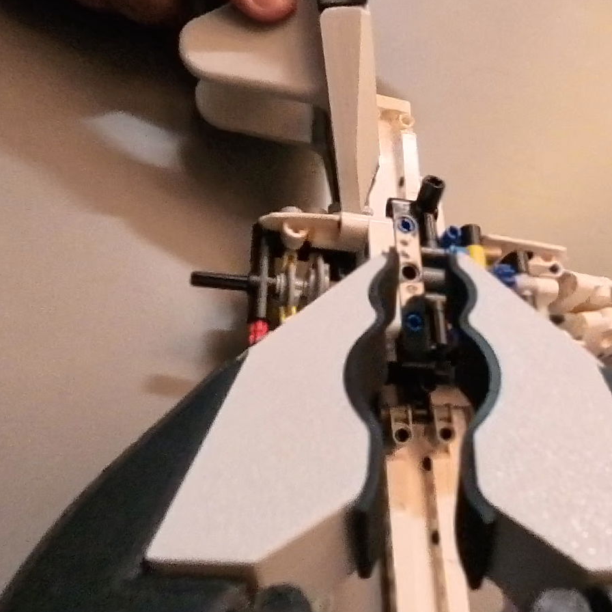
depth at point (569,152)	30.6 cm
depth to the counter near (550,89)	32.9 cm
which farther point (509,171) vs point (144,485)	Point (509,171)
